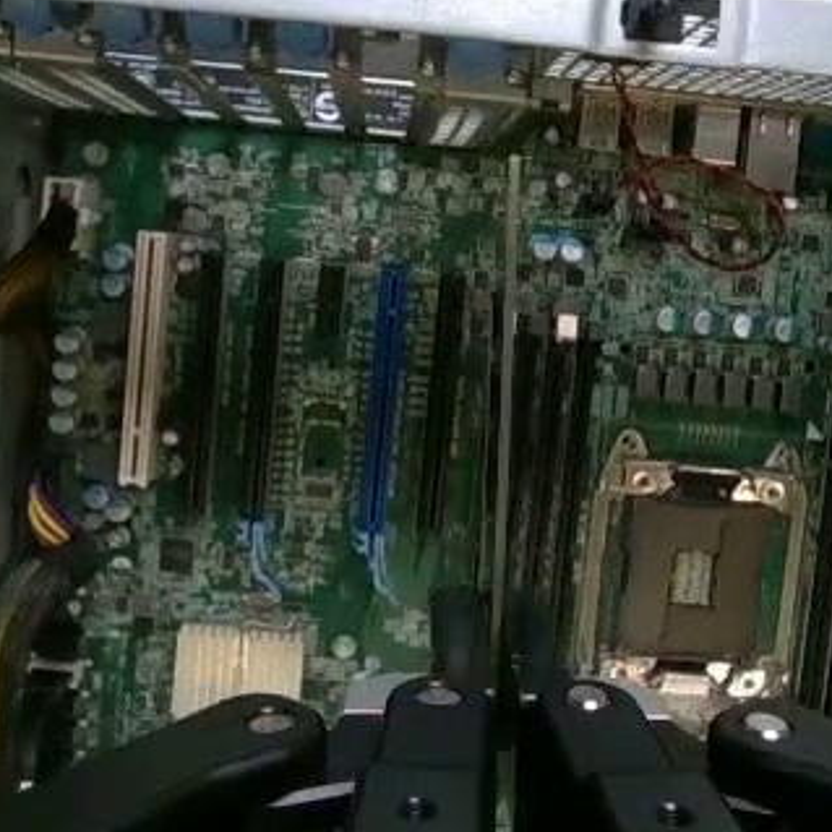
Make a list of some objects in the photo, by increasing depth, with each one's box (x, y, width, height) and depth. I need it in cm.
white expansion slot: [120, 232, 55, 256]; 34.6 cm
blue expansion slot: [355, 263, 54, 311]; 35.5 cm
black memory slot: [243, 261, 44, 258]; 35.6 cm
black memory slot: [417, 274, 50, 261]; 35.7 cm
black memory slot: [180, 253, 44, 266]; 35.8 cm
black memory slot: [503, 334, 42, 253]; 36.0 cm
black memory slot: [548, 339, 54, 300]; 36.4 cm

